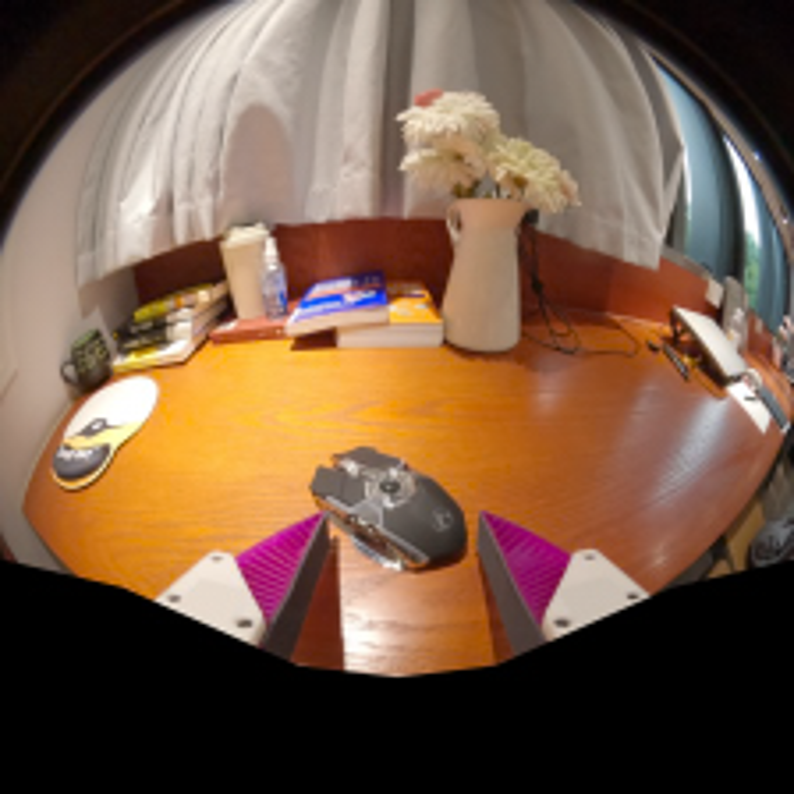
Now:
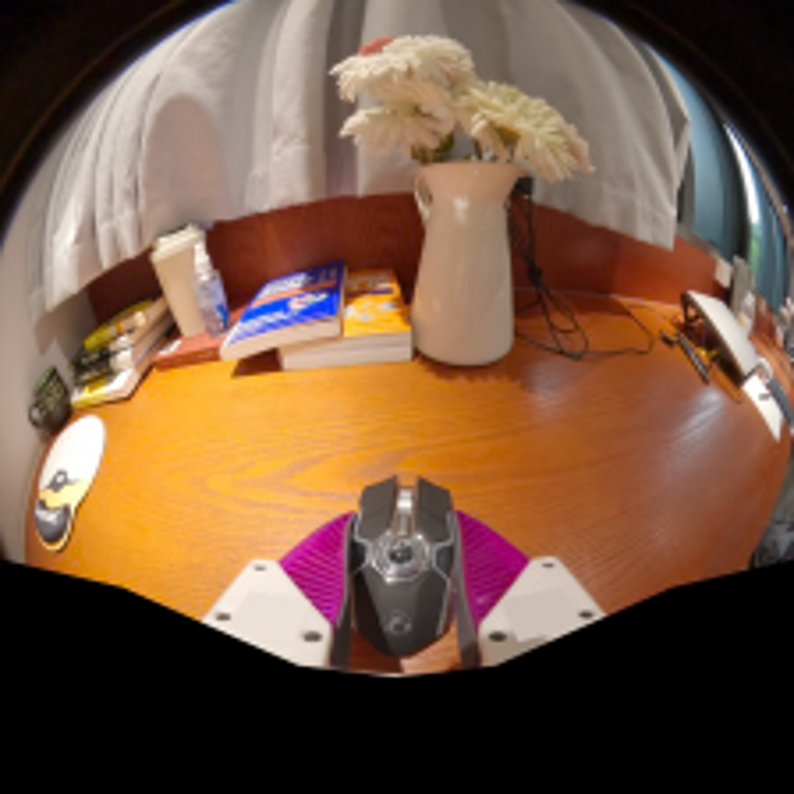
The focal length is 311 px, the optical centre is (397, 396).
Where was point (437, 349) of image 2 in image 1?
[461, 338]
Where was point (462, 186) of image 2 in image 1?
[485, 215]
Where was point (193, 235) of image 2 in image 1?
[262, 232]
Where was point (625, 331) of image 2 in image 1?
[614, 338]
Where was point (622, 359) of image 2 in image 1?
[608, 357]
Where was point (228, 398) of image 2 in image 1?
[290, 364]
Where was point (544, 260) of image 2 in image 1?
[546, 280]
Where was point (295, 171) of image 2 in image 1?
[362, 192]
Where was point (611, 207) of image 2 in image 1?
[600, 234]
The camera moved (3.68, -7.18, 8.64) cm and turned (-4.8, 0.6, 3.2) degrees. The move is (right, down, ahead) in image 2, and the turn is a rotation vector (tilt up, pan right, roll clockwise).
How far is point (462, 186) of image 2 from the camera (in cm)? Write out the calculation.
Same point in image 1: (485, 215)
Lens distortion: too large to triangulate
Depth ≈ 23.0 cm
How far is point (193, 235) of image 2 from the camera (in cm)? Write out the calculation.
Same point in image 1: (262, 232)
Lens distortion: too large to triangulate
Depth ≈ 30.5 cm
